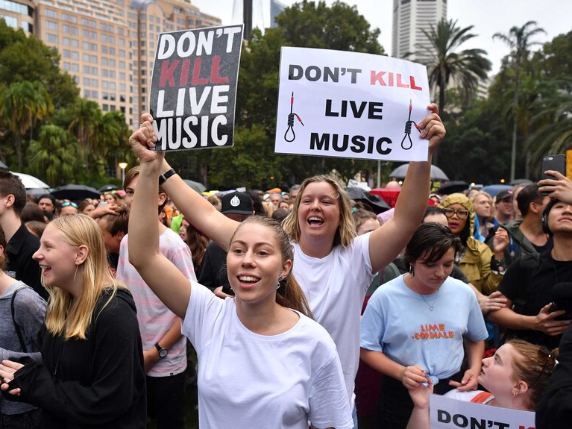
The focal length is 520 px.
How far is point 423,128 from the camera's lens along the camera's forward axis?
2.69m

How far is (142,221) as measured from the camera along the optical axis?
2.23 meters

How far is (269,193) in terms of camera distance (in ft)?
53.8

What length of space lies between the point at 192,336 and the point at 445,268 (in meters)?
1.56

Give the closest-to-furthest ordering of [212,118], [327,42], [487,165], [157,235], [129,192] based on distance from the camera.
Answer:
[157,235]
[212,118]
[129,192]
[327,42]
[487,165]

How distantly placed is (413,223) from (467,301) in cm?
89

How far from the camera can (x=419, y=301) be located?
301 centimetres

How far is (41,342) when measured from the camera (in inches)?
104

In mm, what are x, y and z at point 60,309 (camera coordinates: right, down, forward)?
(-1115, 468, 2570)

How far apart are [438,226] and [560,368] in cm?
146

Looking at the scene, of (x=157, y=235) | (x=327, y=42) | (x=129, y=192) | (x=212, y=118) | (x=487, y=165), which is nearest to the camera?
(x=157, y=235)

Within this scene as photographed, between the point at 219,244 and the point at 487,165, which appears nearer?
the point at 219,244

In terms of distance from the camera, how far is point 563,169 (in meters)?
2.78

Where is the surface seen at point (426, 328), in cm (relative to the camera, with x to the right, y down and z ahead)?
(80, 65, 292)

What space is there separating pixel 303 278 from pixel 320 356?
700 millimetres

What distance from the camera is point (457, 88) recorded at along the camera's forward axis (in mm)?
38261

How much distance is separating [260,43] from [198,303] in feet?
109

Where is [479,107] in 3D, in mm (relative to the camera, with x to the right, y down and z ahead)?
(20940, -11560, 55658)

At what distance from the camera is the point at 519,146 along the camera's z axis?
4572 cm

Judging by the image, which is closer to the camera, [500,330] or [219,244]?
[219,244]

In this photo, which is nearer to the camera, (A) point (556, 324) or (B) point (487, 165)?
(A) point (556, 324)

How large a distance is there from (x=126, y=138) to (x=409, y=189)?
38.2 metres

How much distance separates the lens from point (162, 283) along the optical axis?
85.0 inches
